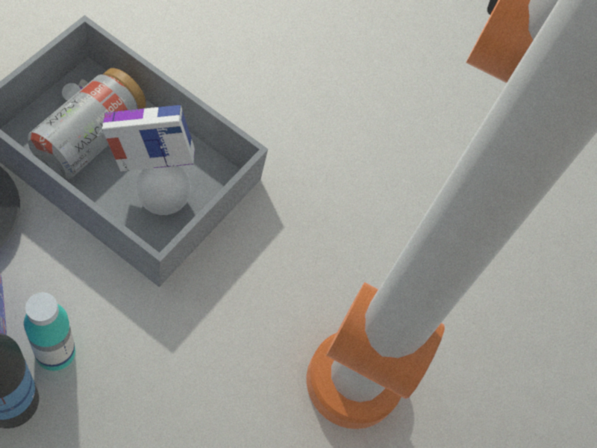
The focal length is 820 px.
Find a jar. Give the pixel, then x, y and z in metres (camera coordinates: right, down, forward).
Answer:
(83, 122), at (-0.257, -0.121, 0.985)

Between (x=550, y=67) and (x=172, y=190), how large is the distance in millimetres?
580

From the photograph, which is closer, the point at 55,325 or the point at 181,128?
the point at 55,325

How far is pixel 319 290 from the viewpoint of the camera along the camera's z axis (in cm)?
101.5

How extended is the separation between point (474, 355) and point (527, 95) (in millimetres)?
566

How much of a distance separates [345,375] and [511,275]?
31.1 centimetres

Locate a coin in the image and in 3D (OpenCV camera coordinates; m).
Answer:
[70,90], at (-0.296, -0.173, 1.065)

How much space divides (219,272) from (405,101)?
38.1 cm

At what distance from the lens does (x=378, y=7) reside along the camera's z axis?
49.01 inches

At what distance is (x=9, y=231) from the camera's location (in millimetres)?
961

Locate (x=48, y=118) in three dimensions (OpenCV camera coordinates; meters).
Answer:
(-0.301, -0.127, 0.989)

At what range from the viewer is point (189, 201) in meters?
1.04

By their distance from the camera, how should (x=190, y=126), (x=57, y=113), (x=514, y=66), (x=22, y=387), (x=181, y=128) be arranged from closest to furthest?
(x=514, y=66) < (x=22, y=387) < (x=181, y=128) < (x=57, y=113) < (x=190, y=126)

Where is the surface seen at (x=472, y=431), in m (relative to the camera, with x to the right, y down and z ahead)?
(0.205, 0.244, 0.965)

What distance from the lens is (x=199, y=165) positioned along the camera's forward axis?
1.06 metres

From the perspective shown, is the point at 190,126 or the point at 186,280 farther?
the point at 190,126

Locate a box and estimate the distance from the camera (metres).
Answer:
[149, 138], 0.939 metres

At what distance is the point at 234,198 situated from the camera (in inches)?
40.25

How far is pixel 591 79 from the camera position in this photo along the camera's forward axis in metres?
0.47

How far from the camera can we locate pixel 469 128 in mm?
1169

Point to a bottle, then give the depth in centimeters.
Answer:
(48, 332), 82.3 centimeters
